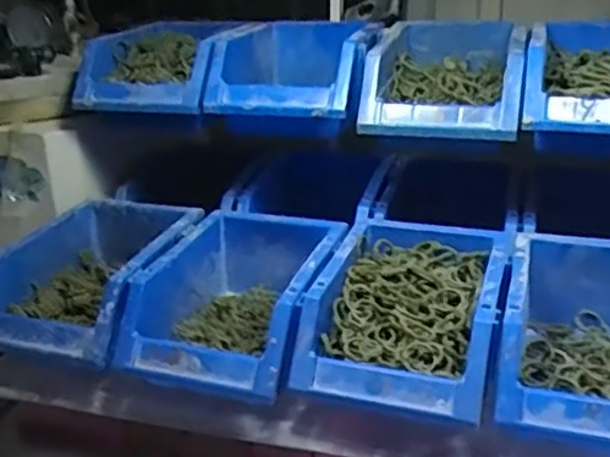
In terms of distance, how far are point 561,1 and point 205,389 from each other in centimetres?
67.2

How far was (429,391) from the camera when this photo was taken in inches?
18.04

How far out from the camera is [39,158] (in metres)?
0.683

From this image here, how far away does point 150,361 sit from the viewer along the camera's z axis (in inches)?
20.34

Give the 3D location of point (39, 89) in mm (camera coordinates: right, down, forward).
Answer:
(-255, -133, 705)

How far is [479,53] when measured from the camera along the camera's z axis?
69.1cm

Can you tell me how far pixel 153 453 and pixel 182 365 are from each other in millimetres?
154

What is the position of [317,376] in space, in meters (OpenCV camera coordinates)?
(0.008, 0.097, 0.481)

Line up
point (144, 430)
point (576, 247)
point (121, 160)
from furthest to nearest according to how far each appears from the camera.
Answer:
point (121, 160), point (144, 430), point (576, 247)

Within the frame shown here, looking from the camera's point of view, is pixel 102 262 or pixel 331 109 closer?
pixel 331 109

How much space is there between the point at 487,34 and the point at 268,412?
1.318ft

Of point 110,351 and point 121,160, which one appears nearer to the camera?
point 110,351

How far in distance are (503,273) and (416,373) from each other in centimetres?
10.3

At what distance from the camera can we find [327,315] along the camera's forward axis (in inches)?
19.96

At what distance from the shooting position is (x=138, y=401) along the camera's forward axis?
0.527m

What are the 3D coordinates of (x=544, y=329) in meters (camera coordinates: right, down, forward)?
(0.185, 0.078, 0.578)

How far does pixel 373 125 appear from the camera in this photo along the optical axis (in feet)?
1.922

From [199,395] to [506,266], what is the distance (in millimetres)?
234

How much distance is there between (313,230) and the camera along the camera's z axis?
0.643m

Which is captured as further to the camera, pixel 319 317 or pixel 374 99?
pixel 374 99

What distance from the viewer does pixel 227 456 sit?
1.983 feet

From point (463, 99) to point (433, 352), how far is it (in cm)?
22.8

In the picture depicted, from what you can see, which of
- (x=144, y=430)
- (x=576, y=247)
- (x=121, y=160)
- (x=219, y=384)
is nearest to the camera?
(x=219, y=384)
